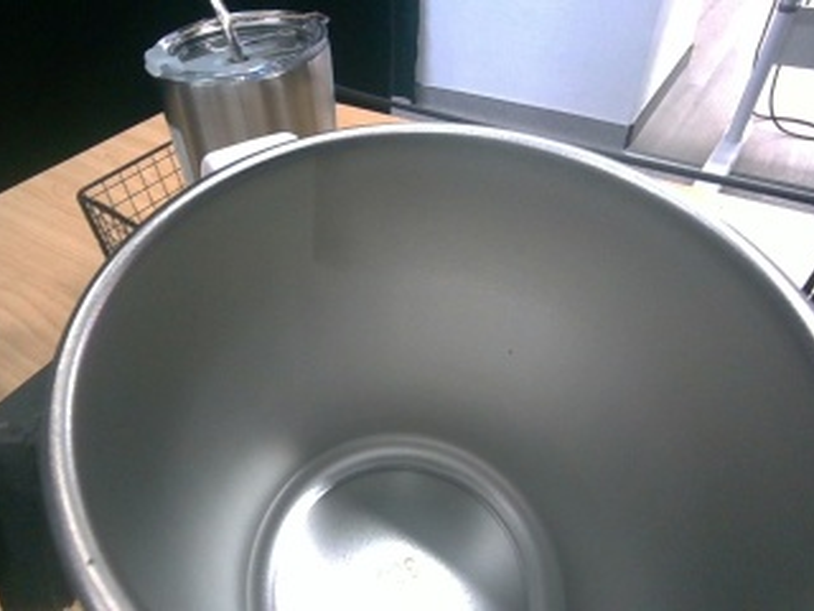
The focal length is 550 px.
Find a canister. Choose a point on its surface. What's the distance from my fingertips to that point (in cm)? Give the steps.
Where the fingertips would meet: at (408, 347), depth ≈ 11.2 cm
Canister: at (260, 95), depth ≈ 24.5 cm
Forward = object depth - fingertip depth = 24.5 - 11.2 = 13.3 cm
Right of the fingertips ≈ -5.5 cm
Down from the fingertips ≈ -10.2 cm
Total distance = √(forward² + right² + down²) = √(13.3² + (-5.5)² + (-10.2)²) = 17.6 cm
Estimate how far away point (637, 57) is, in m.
1.561
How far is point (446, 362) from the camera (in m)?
0.124
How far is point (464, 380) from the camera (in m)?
0.124
